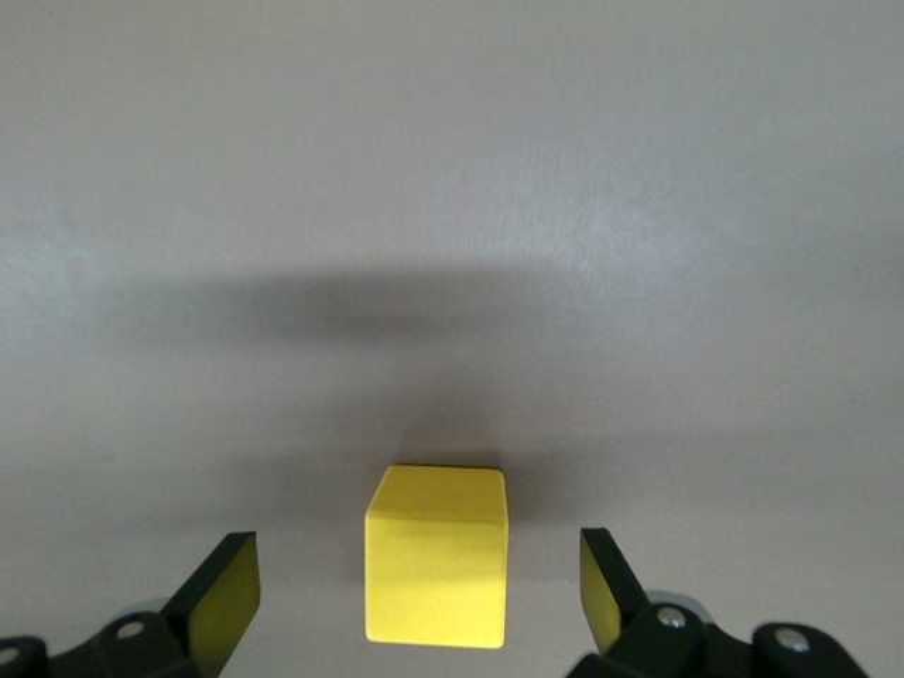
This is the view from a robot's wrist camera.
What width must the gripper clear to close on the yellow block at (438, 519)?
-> 2 inches
